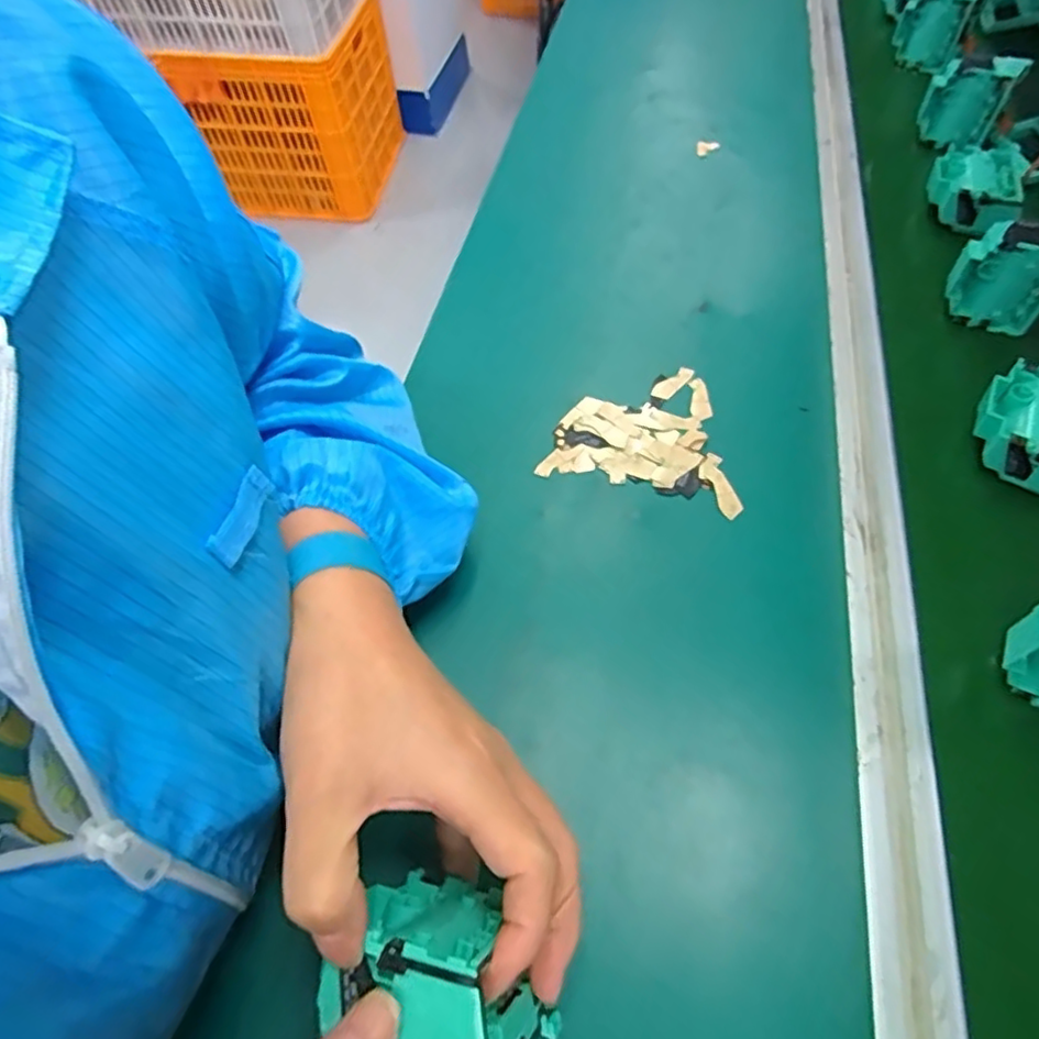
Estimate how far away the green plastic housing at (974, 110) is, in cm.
63.7
